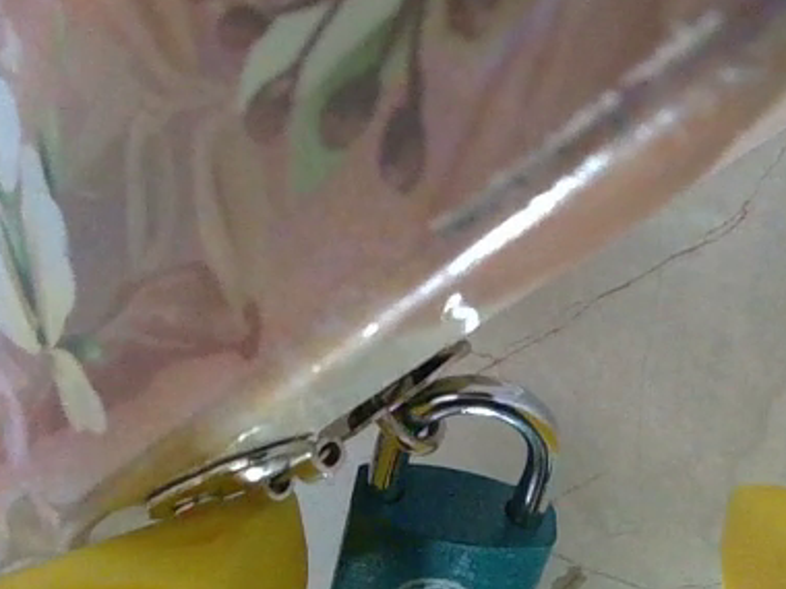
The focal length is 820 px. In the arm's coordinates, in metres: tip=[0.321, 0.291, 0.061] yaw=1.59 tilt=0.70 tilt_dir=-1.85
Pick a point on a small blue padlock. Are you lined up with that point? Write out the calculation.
Small blue padlock: at (439, 583)
Going straight down, the gripper lands at: (523, 519)
Gap right in the picture ≈ -0.007 m
Gap up in the picture ≈ -0.007 m
Picture right, in the arm's axes = (cos(yaw), sin(yaw)) = (cos(1.59), sin(1.59)) = (-0.019, 1.000)
Picture up, in the arm's axes = (-sin(yaw), cos(yaw)) = (-1.000, -0.019)
Move = gap right · picture right + gap up · picture up = -0.007 · (-0.019, 1.000) + (-0.007) · (-1.000, -0.019) = (0.007, -0.007) m
Target = tip + move = (0.321, 0.291) + (0.007, -0.007) = (0.328, 0.284) m
Length of the move = √(0.007² + (-0.007)²) = 0.010 m
Lined up (within 0.02 m)? 0.010 < 0.02, so yes
